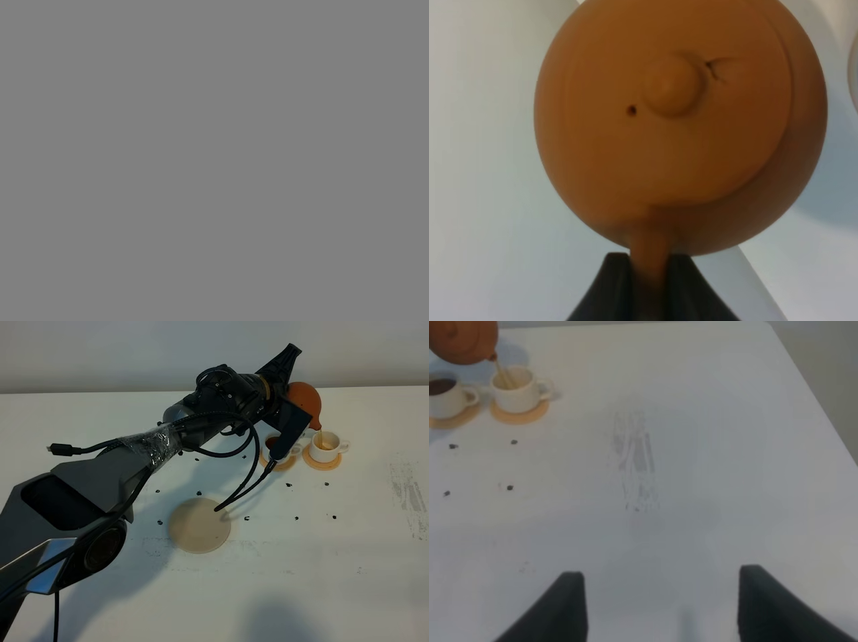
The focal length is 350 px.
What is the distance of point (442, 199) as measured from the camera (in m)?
0.29

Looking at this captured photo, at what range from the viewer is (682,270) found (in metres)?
0.10

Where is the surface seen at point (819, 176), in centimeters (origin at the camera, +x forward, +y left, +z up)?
(19.8, -9.5, -0.8)

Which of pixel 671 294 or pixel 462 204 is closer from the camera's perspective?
pixel 671 294

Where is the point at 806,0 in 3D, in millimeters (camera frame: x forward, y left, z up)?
(155, -71, 70)

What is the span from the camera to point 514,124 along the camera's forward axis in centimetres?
31.0

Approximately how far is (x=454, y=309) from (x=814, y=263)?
0.28m

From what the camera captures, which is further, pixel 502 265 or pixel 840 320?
pixel 502 265

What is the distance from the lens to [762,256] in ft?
0.88

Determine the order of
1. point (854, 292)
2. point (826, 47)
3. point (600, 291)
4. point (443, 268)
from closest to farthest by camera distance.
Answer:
1. point (600, 291)
2. point (826, 47)
3. point (854, 292)
4. point (443, 268)

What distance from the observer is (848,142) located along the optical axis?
0.575 feet

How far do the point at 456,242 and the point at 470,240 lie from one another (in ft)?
0.03

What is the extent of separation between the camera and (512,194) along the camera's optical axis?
30.8 cm

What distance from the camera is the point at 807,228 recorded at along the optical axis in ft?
0.73

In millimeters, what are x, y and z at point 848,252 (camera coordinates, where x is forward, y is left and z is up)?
(210, -117, -52)

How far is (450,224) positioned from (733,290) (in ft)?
0.79

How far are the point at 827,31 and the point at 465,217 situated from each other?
0.29 meters

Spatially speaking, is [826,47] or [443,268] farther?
[443,268]

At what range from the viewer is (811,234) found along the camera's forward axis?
0.734 feet

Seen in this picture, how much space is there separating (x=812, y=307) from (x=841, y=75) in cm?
17.2

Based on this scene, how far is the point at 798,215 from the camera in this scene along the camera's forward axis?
223mm

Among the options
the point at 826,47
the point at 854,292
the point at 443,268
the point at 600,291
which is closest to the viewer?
the point at 600,291

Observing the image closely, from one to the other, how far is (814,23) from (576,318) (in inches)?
6.03
